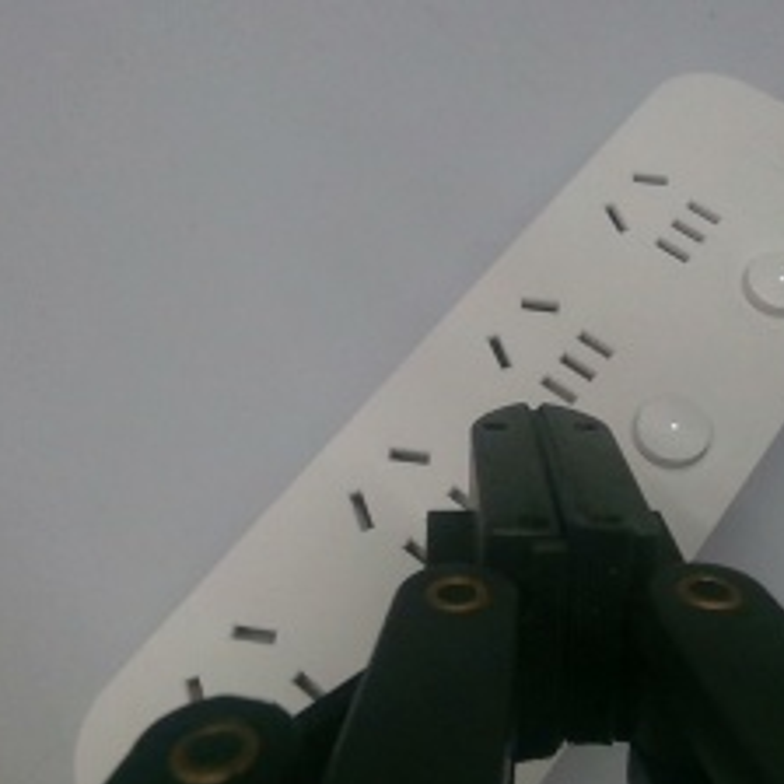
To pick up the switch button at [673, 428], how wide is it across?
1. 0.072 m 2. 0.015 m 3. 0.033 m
2.
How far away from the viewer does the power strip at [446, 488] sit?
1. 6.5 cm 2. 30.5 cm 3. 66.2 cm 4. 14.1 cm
4.
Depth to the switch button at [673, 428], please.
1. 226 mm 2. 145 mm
2.
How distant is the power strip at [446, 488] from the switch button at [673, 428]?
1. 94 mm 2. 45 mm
2.
